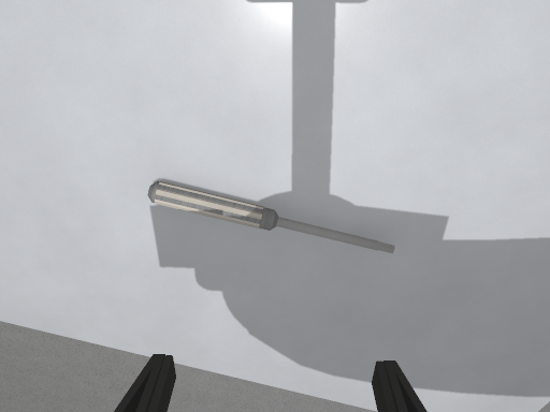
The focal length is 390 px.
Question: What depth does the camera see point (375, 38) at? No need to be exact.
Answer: Point (375, 38) sits about 19 cm away.

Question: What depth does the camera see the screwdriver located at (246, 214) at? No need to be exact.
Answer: The screwdriver located at (246, 214) sits about 23 cm away.

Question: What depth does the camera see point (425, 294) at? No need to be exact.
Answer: Point (425, 294) sits about 27 cm away.

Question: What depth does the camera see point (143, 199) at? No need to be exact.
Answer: Point (143, 199) sits about 24 cm away.

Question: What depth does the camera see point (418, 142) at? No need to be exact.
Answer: Point (418, 142) sits about 21 cm away.

